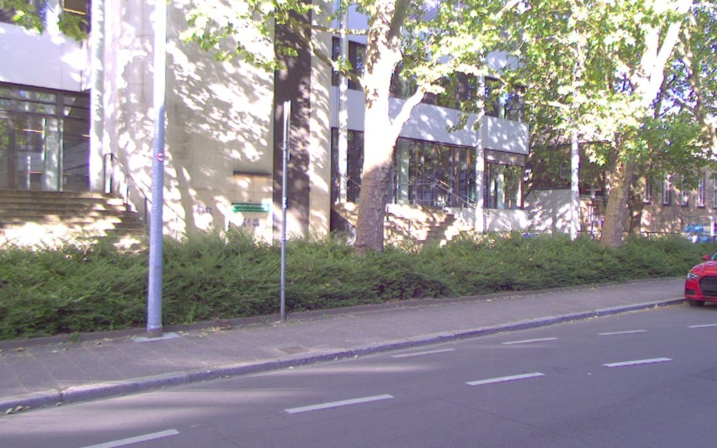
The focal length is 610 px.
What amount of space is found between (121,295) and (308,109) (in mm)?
12042

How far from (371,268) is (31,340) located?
5.47 m

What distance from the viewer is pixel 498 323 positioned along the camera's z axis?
977cm

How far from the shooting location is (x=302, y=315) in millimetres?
9623

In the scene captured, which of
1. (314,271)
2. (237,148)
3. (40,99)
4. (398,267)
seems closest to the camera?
(314,271)

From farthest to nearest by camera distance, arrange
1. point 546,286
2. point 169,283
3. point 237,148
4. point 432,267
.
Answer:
point 237,148, point 546,286, point 432,267, point 169,283

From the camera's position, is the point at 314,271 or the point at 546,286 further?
the point at 546,286

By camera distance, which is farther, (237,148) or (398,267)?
(237,148)

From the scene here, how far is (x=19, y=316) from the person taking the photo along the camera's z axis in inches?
287

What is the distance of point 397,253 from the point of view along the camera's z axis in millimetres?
11499

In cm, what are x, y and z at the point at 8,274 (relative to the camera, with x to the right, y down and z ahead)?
(-444, 62, 783)

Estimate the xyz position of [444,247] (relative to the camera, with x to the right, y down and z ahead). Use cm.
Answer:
(199, 52, 1408)

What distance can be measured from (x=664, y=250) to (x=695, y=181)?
32.1 m

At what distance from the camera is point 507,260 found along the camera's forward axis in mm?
14253

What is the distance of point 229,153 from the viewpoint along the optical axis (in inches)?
698

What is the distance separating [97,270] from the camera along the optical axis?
8478mm

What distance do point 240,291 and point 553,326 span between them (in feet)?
16.6

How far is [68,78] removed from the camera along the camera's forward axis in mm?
19492

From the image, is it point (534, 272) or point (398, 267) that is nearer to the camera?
point (398, 267)

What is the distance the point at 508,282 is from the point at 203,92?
9716mm

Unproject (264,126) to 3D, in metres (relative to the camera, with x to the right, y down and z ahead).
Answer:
(-2.82, -2.81, 18.38)

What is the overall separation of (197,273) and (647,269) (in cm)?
1297

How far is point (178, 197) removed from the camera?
16.8 meters
